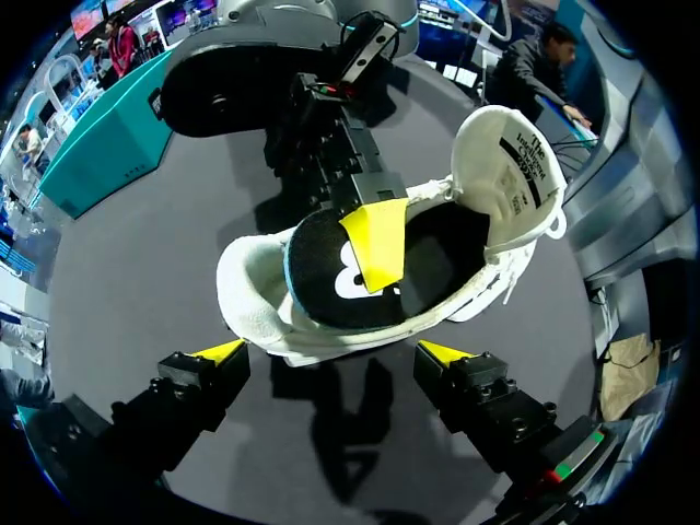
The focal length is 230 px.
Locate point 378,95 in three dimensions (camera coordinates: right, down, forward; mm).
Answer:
(63, -290, 325)

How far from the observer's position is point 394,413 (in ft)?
0.528

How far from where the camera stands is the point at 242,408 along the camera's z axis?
0.158 meters

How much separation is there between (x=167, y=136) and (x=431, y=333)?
1.609ft

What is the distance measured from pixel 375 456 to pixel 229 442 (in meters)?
0.132

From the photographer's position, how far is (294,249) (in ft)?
0.311

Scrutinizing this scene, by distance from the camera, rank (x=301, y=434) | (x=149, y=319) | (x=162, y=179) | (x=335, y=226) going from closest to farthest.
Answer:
(x=335, y=226) < (x=301, y=434) < (x=149, y=319) < (x=162, y=179)

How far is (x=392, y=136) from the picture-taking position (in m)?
0.279

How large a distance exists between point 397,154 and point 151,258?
1.079ft

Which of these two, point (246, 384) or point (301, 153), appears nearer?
point (301, 153)

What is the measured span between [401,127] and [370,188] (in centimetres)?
27.2

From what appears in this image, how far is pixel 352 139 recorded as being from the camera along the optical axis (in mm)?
88

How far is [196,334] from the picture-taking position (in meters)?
0.179

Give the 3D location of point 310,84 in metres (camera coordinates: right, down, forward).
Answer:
(-0.015, -0.080, 0.082)

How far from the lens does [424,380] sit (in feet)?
0.300

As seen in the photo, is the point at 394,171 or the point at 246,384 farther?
the point at 394,171

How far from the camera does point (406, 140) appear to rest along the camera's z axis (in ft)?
0.909

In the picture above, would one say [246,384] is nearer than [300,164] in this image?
No

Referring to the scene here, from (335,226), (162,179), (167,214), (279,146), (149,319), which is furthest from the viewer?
(162,179)

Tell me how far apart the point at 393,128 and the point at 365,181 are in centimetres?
26.2

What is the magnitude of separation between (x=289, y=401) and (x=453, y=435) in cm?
15.3

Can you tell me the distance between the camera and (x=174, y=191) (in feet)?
0.786

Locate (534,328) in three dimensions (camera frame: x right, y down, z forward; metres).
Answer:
(0.214, 0.075, 0.184)
